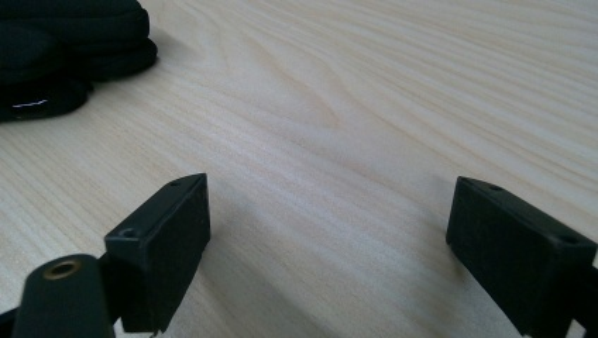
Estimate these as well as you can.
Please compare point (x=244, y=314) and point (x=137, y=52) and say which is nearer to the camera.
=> Point (x=244, y=314)
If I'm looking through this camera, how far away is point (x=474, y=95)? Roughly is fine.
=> 0.14 m
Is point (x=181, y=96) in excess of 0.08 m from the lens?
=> Yes
